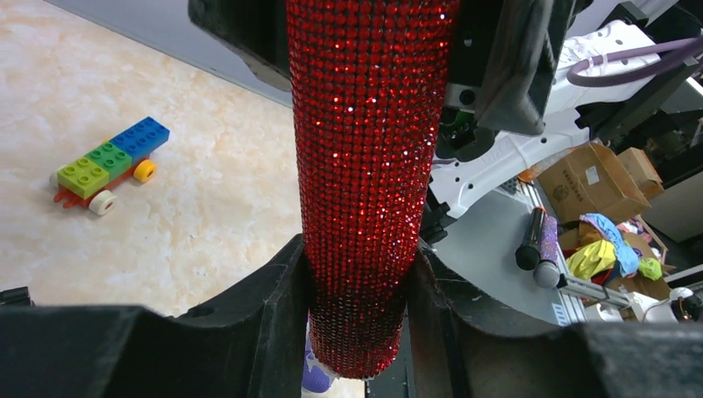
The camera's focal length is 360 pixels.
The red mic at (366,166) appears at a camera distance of 3 inches.
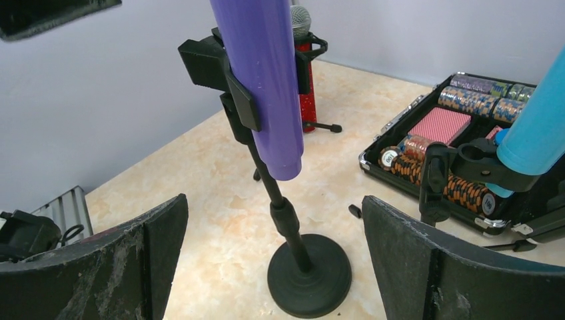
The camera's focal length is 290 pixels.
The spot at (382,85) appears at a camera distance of 26 inches.
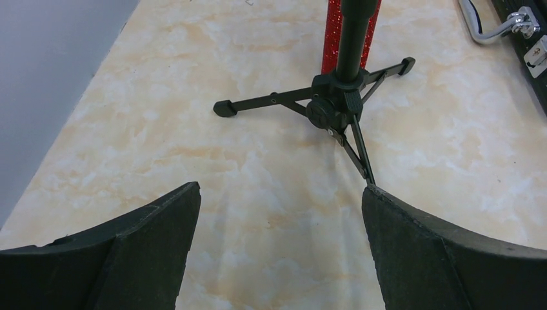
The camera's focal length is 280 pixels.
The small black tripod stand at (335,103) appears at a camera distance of 8 inches.
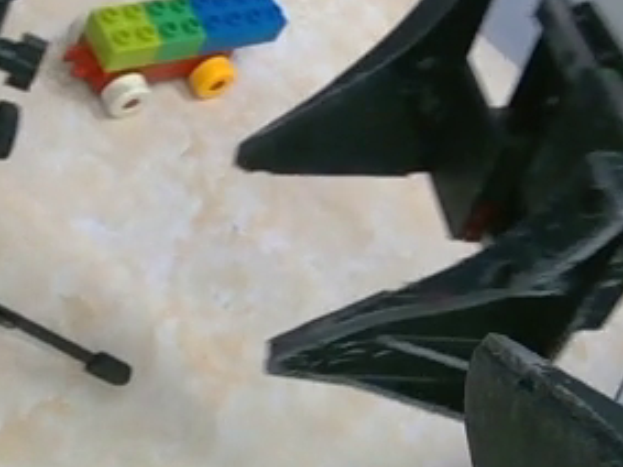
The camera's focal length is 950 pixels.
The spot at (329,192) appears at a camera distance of 24 inches.
